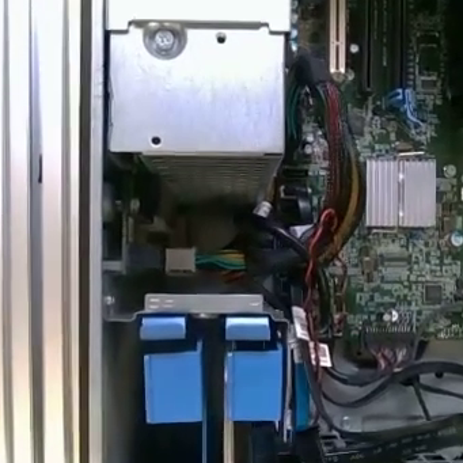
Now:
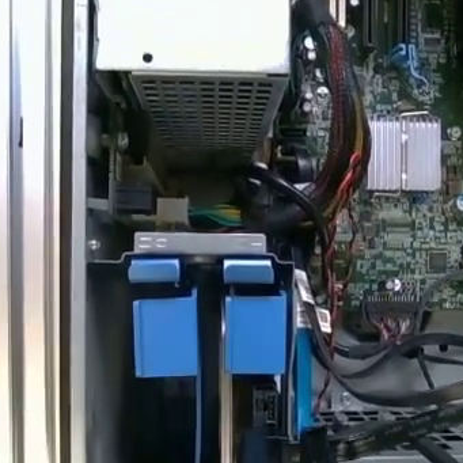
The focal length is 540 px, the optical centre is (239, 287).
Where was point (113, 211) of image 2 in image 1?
[126, 270]
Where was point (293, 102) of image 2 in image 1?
[295, 145]
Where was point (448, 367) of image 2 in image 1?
[441, 397]
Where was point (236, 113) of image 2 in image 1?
[238, 173]
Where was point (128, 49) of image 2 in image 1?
[139, 133]
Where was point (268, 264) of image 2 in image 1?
[265, 322]
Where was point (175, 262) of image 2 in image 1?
[182, 321]
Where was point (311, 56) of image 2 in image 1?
[312, 102]
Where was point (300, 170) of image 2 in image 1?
[301, 212]
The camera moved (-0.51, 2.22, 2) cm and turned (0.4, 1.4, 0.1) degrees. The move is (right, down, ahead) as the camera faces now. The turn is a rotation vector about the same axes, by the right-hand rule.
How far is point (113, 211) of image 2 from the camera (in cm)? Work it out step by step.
In image 1: (126, 270)
Lens distortion: small
Corrected for the turn = (126, 270) rotated by (-0.4, -1.4, -0.1) degrees = (112, 274)
Shift in y = 274 - 211 = 63 px
Pixels from centre = 274 - 287 = -13 px
Depth = (focal length × move down - pixels from centre × move ahead) / shift = (540 × 2.22 - (-13) × 2) / 63 = (1198.8 - (-26)) / 63 = 1224.8 / 63 = 19.4 cm
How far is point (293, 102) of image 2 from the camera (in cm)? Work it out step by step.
In image 1: (295, 145)
Lens distortion: small
Corrected for the turn = (295, 145) rotated by (-0.4, -1.4, -0.1) degrees = (281, 149)
Shift in y = 149 - 102 = 47 px
Pixels from centre = 149 - 287 = -138 px
Depth = (focal length × move down - pixels from centre × move ahead) / shift = (540 × 2.22 - (-138) × 2) / 47 = (1198.8 - (-276)) / 47 = 1474.8 / 47 = 31.4 cm
